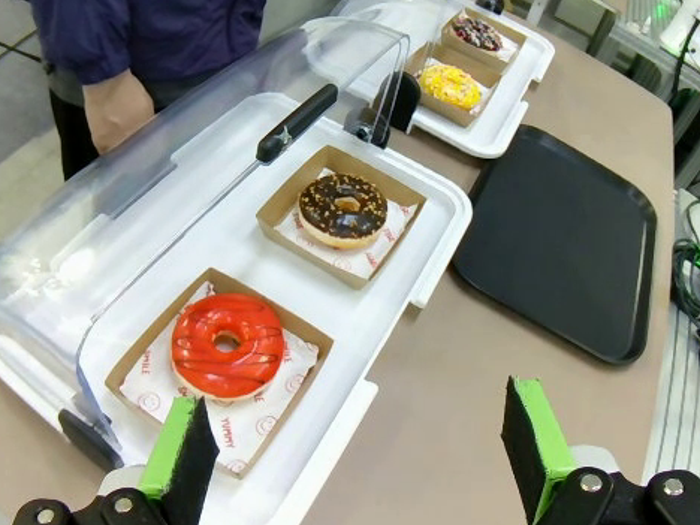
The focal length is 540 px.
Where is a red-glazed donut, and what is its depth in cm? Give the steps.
Location: (240, 373)
Opposite edges: (172, 346), (284, 346)
Size in pixels = 284 - 172 = 112 px
Real size ~ 9.1 cm
Depth = focal length * real size / size in pixels = 540 * 9.1 / 112 = 43.9 cm
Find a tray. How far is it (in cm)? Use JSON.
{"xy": [561, 234], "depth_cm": 64.7}
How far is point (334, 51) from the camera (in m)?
0.53
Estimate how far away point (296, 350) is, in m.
0.46
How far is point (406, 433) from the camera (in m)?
0.45
